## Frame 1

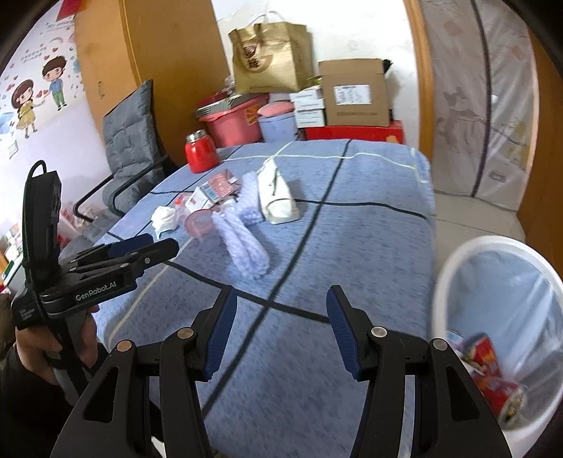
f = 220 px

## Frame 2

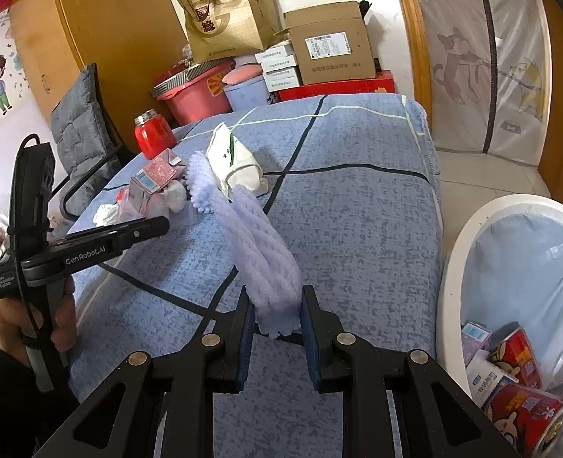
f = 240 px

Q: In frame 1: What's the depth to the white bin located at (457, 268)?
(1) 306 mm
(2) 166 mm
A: (2) 166 mm
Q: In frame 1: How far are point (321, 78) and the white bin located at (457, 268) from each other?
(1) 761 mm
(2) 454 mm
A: (1) 761 mm
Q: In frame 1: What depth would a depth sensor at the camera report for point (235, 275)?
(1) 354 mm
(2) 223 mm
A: (2) 223 mm
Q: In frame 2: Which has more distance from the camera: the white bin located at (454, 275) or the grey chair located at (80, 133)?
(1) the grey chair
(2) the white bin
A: (1) the grey chair
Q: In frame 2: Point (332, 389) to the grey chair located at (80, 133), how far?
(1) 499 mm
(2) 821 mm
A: (2) 821 mm
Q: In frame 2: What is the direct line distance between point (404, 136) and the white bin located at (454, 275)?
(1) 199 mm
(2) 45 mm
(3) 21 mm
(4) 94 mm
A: (1) 199 mm
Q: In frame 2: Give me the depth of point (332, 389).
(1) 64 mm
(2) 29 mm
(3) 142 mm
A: (1) 64 mm
